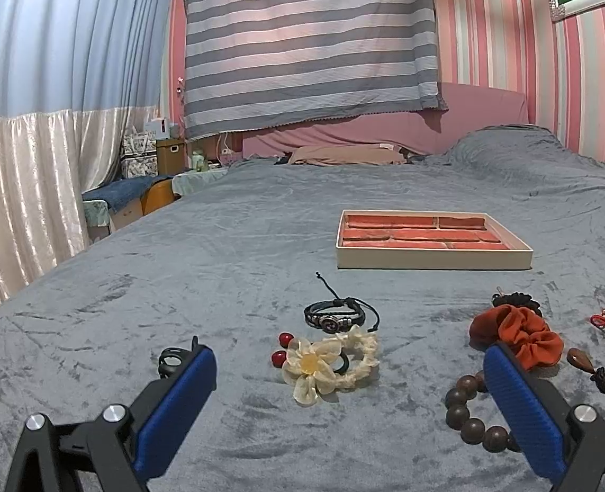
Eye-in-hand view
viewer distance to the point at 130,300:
43 cm
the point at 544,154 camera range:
131 cm
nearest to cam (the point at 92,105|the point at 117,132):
the point at 92,105
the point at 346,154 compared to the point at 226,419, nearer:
the point at 226,419
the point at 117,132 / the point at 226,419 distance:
223 cm
